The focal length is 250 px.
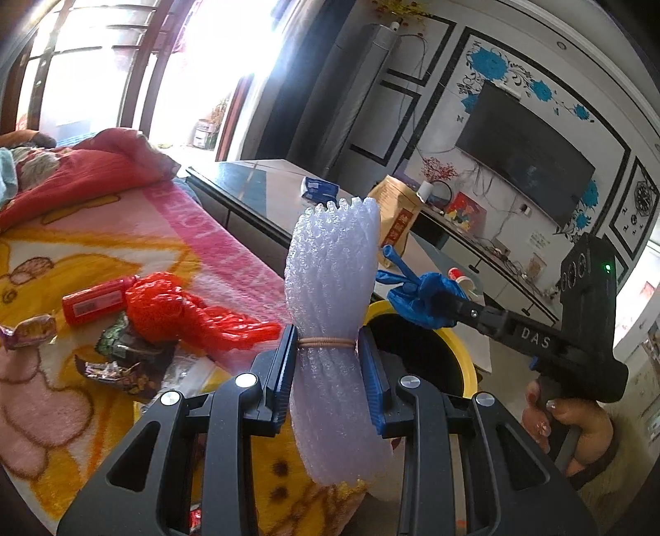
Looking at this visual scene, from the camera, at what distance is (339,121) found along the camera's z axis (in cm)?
191.9

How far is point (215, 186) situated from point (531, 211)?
235.9 cm

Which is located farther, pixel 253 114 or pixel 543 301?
pixel 543 301

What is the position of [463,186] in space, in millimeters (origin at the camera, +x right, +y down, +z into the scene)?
(1187, -745, 1926)

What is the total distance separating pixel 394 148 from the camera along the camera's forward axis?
2.13 metres

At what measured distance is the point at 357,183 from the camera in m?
2.39

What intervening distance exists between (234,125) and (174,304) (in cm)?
190.8

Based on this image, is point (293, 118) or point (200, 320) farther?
point (293, 118)

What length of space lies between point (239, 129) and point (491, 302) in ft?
7.82

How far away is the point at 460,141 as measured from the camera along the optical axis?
1753mm

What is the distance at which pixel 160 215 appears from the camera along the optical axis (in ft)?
1.10

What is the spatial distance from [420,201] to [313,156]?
5.469 ft

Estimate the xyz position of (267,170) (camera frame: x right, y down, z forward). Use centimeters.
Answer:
(-29.3, -48.9, 113.8)

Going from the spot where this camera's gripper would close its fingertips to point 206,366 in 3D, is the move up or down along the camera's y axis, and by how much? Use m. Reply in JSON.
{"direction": "down", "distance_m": 0.042}

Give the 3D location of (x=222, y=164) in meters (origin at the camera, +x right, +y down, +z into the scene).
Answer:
(-0.478, -0.482, 1.009)

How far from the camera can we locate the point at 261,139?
1.65 m

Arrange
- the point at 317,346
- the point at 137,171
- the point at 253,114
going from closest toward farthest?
the point at 317,346, the point at 137,171, the point at 253,114

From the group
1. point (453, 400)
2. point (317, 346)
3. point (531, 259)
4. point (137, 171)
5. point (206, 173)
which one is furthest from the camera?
point (531, 259)

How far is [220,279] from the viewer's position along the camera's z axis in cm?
29.4

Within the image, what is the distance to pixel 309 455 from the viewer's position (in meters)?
0.09

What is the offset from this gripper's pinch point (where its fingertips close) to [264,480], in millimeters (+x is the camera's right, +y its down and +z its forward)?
(-49, 127, 10)

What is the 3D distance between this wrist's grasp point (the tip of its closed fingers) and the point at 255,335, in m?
0.10

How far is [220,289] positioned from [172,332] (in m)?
0.11

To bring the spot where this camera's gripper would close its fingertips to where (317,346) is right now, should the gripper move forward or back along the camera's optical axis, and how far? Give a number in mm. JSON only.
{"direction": "back", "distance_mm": 23}

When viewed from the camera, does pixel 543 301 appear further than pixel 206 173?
Yes

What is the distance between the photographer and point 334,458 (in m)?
0.09

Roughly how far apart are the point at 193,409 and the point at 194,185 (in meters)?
1.00
